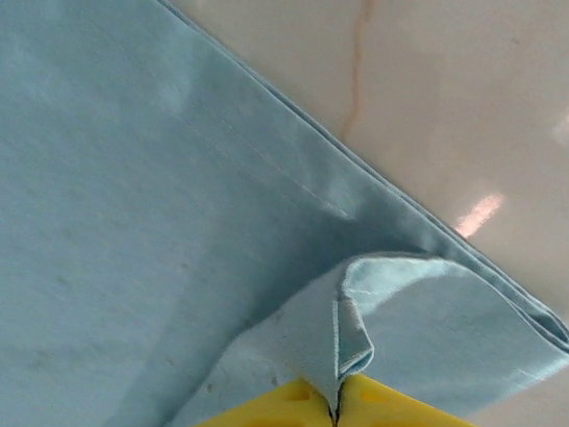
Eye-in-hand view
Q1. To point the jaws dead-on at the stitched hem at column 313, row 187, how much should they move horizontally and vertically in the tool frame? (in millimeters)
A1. Go 7 mm left and 37 mm up.

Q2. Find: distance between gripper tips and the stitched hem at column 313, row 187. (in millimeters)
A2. It's 55 mm.

